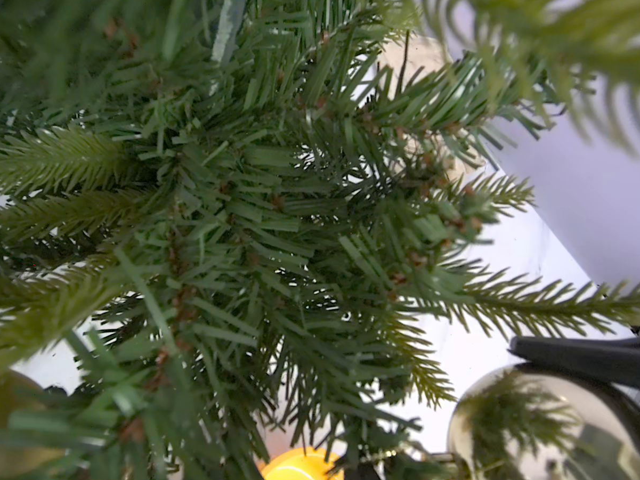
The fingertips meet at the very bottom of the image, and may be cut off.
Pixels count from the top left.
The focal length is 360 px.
up/down move to align with the tree at <237, 211> (tool frame): up by 2 inches
depth of the tree at <237, 211>: 4 inches
required lateral move for the tree at <237, 211>: left
